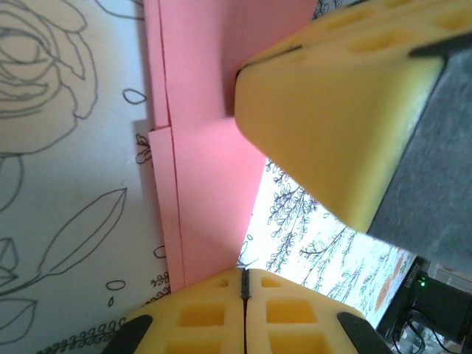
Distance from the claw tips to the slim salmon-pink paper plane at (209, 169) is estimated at 4.4 cm.
